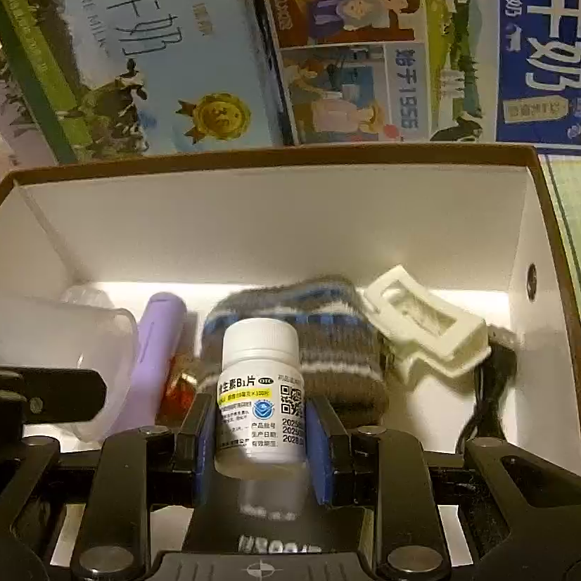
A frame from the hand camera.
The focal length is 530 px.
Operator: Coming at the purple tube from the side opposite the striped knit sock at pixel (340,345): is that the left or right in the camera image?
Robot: left
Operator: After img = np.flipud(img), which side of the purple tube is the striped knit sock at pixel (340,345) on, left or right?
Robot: right
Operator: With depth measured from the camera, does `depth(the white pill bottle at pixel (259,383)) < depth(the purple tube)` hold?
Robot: yes
